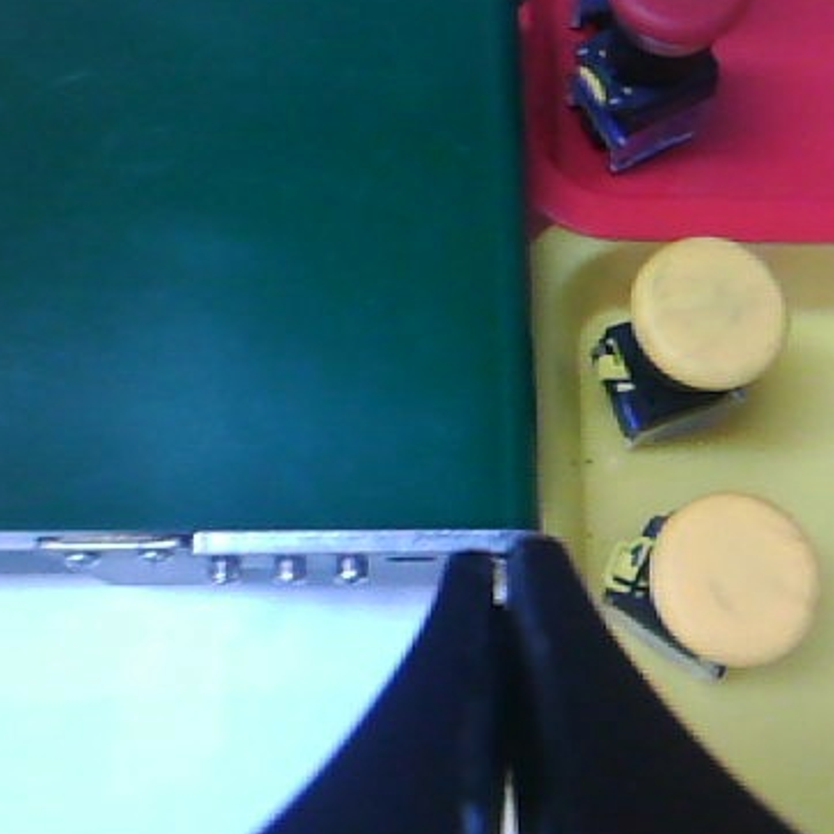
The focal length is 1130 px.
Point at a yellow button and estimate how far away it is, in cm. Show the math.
Position in the image: (733, 570)
Endpoints: (733, 494), (733, 664)
Size in pixels = 664 - 494 = 170 px
Actual size ≈ 3.7 cm
Depth = focal length · actual size / size in pixels = 1130 · 3.7 / 170 = 24.6 cm
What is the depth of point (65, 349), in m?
0.263
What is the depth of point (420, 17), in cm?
29.7
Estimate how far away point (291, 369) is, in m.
0.266
